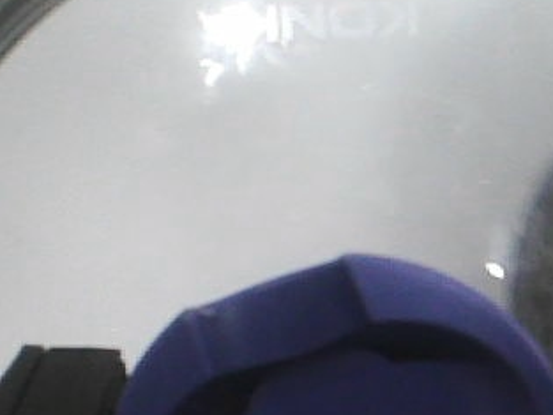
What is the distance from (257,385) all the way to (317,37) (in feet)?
0.786

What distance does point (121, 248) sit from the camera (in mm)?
334

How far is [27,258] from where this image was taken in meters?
0.336

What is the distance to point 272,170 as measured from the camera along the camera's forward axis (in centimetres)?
32.8

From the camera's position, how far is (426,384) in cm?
10.0

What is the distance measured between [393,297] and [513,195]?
0.769 ft

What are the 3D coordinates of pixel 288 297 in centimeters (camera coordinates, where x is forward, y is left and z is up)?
(9.6, -0.1, -1.0)

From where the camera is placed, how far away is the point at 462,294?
9.6cm

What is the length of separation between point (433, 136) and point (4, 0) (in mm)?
188

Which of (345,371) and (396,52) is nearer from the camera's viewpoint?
(345,371)

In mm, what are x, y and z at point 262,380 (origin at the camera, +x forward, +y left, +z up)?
(99, 2, -20)

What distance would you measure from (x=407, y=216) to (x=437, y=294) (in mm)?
229

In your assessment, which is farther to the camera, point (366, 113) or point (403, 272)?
point (366, 113)

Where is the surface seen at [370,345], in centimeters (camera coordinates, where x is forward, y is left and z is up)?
(9.8, -1.1, -1.6)

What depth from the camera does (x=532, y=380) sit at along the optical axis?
0.309 ft

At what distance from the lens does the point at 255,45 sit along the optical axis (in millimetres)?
325

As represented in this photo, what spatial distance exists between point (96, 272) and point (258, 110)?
8.7 cm

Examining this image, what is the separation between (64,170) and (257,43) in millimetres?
87

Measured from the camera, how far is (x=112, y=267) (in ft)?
1.099

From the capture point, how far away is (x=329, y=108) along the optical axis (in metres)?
0.325

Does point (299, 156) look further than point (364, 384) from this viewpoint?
Yes
